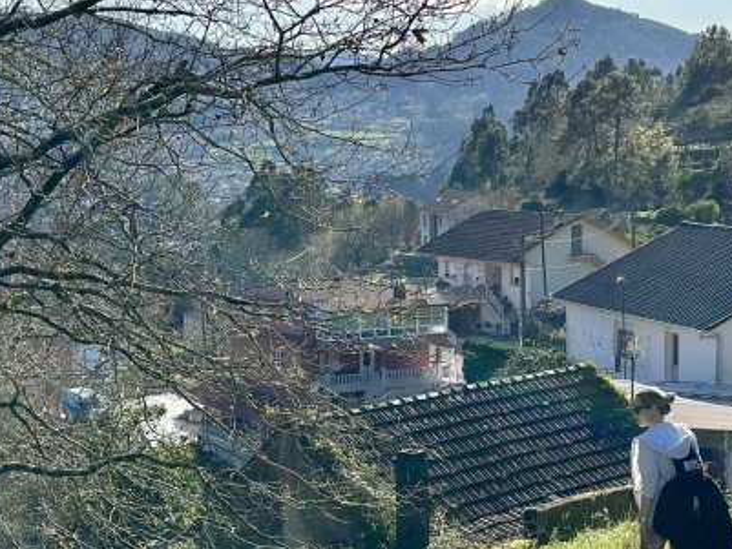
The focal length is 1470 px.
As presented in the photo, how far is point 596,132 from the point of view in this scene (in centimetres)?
6918

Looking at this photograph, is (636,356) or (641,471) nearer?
(641,471)

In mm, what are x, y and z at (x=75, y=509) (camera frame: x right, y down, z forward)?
(-1589, 1290, 8030)

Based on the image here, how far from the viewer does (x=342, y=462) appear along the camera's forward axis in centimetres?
749

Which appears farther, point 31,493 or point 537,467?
point 537,467

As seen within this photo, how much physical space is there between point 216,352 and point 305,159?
3.65 feet

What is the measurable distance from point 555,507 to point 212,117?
6.35m

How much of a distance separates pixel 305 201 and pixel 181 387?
107 centimetres

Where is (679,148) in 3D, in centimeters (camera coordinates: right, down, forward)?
(1610, -645, 7511)

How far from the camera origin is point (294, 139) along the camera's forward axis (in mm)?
6709

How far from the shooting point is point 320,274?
7.55 meters

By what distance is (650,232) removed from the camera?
5987cm

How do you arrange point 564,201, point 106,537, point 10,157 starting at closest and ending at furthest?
point 10,157, point 106,537, point 564,201

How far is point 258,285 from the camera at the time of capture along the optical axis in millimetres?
7417

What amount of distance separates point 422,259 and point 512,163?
51.6 ft

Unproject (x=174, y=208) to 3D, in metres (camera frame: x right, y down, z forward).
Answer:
(-0.89, -0.31, 6.90)

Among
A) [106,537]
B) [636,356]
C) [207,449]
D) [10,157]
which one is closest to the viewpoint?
[10,157]

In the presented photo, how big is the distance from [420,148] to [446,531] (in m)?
6.38

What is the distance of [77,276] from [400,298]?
1742 millimetres

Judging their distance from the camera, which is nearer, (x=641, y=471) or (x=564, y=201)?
(x=641, y=471)

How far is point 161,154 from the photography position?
6.76m

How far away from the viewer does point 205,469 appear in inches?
307

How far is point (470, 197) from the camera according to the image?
70273 mm
